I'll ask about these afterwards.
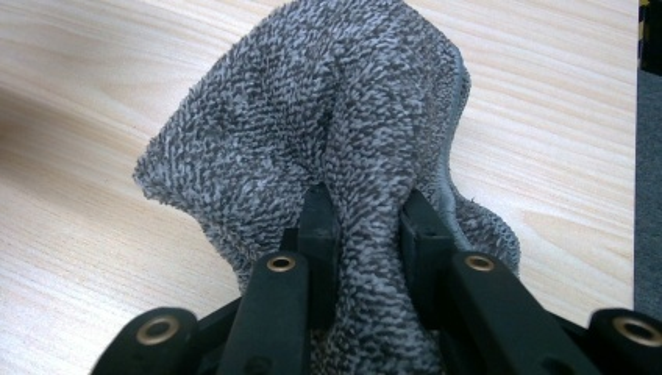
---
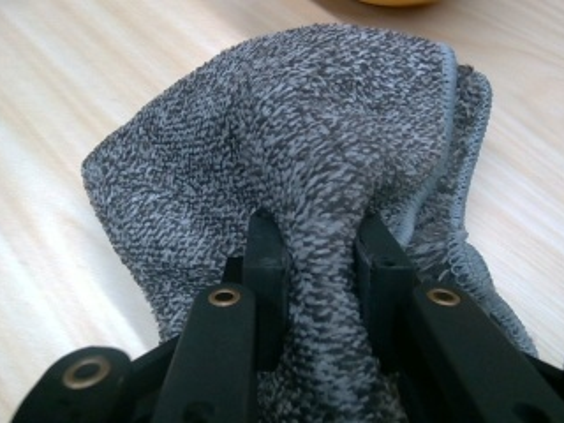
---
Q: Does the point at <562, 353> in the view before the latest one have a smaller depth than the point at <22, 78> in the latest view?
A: yes
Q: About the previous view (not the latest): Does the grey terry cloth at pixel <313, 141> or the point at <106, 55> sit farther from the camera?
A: point at <106, 55>
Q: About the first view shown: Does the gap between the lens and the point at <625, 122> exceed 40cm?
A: no
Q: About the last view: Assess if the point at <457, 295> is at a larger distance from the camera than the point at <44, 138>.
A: no
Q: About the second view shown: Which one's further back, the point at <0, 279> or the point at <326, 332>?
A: point at <0, 279>
